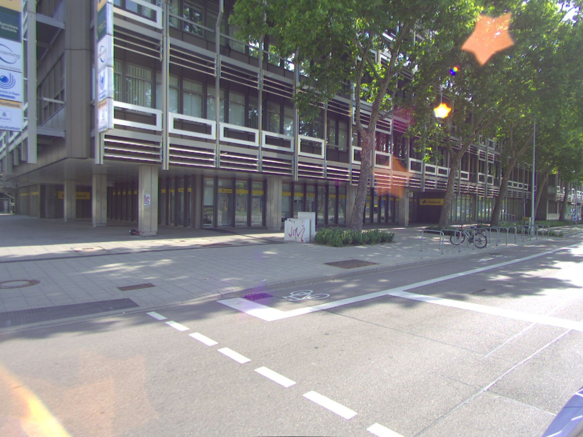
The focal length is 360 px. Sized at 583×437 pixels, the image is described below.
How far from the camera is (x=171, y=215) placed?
23.4m

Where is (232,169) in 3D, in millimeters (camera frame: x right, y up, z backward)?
(-3022, 2406, -18574)

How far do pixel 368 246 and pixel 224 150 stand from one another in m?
8.56

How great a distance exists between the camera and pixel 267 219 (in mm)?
21433

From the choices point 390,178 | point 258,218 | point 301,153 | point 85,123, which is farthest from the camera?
point 390,178

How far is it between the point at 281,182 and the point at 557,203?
57.5 m

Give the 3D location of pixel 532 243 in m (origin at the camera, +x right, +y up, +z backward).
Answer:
(12.72, -1.28, -18.92)

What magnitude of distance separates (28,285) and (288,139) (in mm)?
15998

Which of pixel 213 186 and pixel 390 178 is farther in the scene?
pixel 390 178

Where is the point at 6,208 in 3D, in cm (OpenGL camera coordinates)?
(-3845, 138, -4928)

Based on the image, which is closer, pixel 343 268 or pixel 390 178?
pixel 343 268

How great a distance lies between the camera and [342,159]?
80.4ft

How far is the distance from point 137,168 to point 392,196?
986 inches

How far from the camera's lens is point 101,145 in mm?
13423

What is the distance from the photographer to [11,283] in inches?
282

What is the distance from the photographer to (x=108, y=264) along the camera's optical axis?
367 inches

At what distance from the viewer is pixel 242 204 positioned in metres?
23.0

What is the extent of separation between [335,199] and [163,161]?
1670 cm

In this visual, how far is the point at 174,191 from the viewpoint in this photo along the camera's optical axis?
2246 centimetres

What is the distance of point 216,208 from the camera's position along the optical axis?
23.8 meters

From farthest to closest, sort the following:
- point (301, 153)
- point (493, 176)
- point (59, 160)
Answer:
point (493, 176)
point (301, 153)
point (59, 160)

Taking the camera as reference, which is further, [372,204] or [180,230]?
[372,204]

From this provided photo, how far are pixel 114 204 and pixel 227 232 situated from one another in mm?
16999
